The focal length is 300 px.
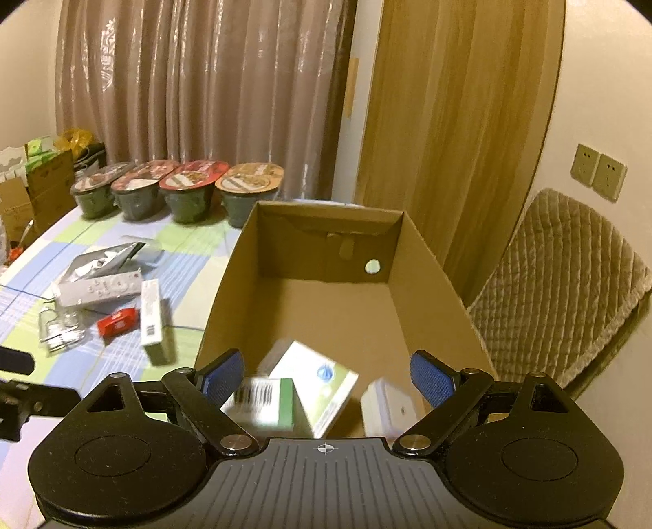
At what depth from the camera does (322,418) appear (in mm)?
241

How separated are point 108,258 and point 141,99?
53.63 inches

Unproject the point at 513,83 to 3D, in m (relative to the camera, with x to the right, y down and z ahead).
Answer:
(0.473, -0.499, 0.532)

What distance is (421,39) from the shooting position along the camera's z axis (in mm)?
494

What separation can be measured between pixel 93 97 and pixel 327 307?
1900 mm

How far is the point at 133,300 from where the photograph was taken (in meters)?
0.398

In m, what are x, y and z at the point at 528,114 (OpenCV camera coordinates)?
(0.532, -0.441, 0.575)

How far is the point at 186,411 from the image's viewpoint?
68mm

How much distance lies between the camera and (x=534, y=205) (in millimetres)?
610

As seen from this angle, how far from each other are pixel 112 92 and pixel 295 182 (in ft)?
4.006

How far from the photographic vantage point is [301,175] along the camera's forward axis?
1.530 m

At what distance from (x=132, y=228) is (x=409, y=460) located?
2.253 ft

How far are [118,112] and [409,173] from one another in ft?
5.276

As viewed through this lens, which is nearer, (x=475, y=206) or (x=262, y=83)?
(x=475, y=206)

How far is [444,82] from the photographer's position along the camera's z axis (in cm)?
55.4

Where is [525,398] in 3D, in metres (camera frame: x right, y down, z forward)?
(0.056, 0.032, 0.067)

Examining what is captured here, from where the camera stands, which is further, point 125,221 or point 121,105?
point 121,105

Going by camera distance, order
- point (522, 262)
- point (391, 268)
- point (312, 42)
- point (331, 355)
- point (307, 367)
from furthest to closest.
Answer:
point (312, 42), point (522, 262), point (391, 268), point (331, 355), point (307, 367)

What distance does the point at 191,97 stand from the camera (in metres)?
1.223

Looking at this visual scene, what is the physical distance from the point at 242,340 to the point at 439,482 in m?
0.323

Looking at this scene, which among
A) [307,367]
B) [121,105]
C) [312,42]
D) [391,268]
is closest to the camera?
[307,367]

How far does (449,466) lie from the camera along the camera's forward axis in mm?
48
